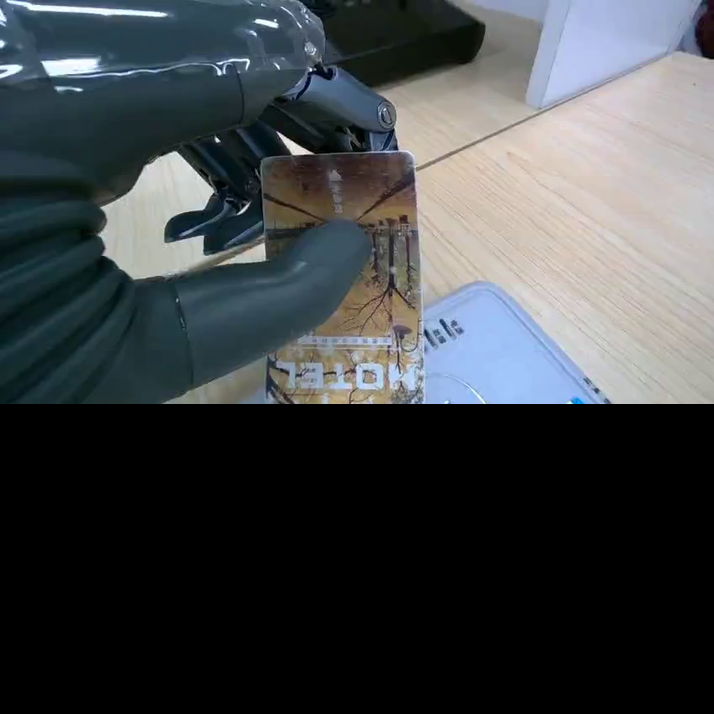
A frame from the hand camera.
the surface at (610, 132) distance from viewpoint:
26.6 cm
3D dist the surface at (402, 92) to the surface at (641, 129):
19.2 cm
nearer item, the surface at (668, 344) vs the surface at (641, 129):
the surface at (668, 344)
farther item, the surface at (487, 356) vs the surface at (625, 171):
the surface at (625, 171)
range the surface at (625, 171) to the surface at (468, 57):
19.7 cm
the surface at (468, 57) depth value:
36.8 cm
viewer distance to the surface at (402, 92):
33.9 cm
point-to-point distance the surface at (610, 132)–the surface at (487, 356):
22.5 cm
